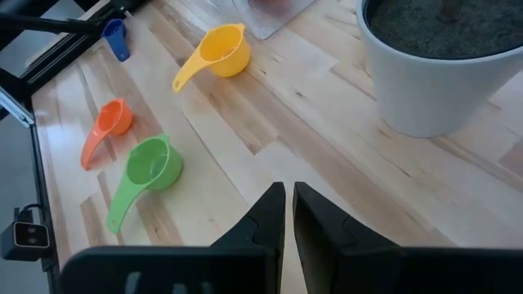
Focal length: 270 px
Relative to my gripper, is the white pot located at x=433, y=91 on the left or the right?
Right, judging by the image.
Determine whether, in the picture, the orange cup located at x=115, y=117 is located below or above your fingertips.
In the picture, the orange cup located at x=115, y=117 is above the fingertips.
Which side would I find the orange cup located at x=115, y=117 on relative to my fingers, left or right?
Left!
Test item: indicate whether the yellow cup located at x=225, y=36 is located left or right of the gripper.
I'm going with left.
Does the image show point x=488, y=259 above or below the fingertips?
Point x=488, y=259 appears below the fingertips in the image.
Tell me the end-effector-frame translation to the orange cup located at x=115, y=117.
The hand-frame displacement from the fingertips to the orange cup located at x=115, y=117 is 26.5 cm to the left, 5.3 cm down and 34.3 cm forward.
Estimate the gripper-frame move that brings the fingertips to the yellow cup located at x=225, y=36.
Go 7.4 cm to the left, 7.4 cm up and 36.5 cm forward.
